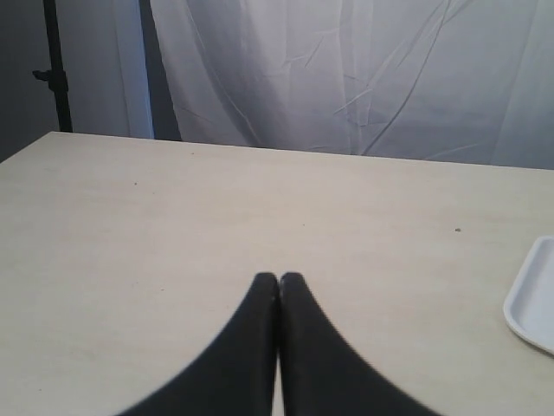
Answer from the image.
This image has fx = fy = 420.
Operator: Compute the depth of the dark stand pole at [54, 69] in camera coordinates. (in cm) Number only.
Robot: 71.9
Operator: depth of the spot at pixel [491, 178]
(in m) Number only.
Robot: 0.624
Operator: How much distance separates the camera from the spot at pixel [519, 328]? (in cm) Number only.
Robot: 36.0
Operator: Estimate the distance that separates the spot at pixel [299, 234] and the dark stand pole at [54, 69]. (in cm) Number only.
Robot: 53.1
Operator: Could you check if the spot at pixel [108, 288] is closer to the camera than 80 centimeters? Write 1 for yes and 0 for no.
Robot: 1
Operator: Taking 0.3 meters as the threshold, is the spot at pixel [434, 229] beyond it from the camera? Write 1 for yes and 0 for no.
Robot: 1
